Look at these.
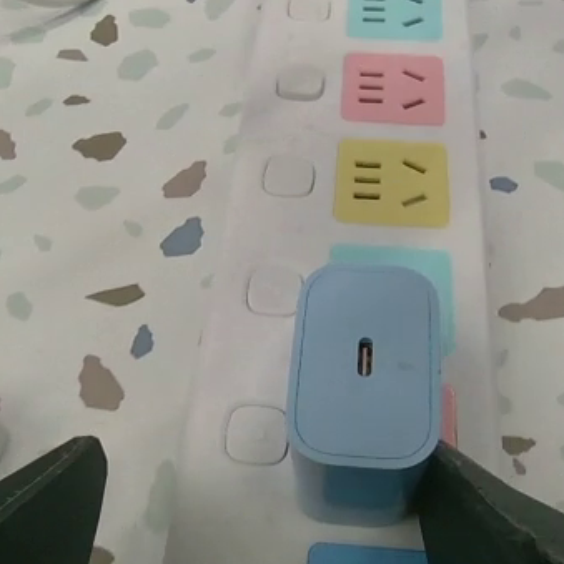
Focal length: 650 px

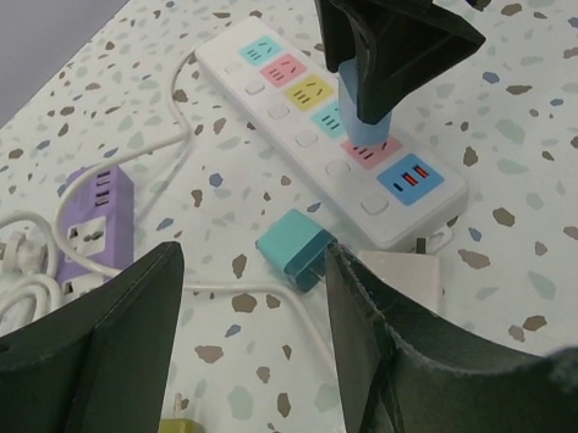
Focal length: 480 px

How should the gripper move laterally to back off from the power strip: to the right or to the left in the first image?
left

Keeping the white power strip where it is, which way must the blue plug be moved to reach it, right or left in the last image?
right

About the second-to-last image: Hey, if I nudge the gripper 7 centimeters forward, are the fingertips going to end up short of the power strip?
Yes

